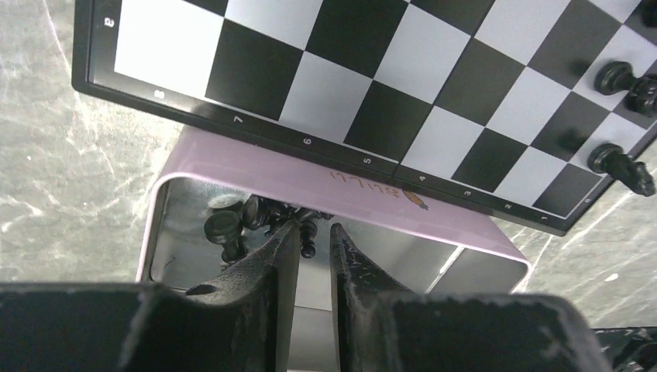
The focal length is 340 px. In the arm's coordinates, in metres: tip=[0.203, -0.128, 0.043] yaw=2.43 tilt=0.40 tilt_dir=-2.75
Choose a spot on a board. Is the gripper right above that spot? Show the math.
Board: at (430, 94)
Spot straight below the gripper: (306, 197)
Offset right in the image: about 0.057 m
Offset up in the image: about 0.050 m
Image right, in the arm's axes = (cos(yaw), sin(yaw)) = (cos(2.43), sin(2.43)) = (-0.757, 0.653)
Image up, in the arm's axes = (-sin(yaw), cos(yaw)) = (-0.653, -0.757)
Move = offset right * image right + offset up * image up = 0.057 * (-0.757, 0.653) + 0.050 * (-0.653, -0.757) = (-0.076, -0.001) m
New position = tip + move = (0.203, -0.128) + (-0.076, -0.001) = (0.127, -0.129) m
Distance to move = sqrt((-0.076)^2 + (-0.001)^2) = 0.076 m
Lined up (within 0.02 m)? 0.076 >= 0.02, so no
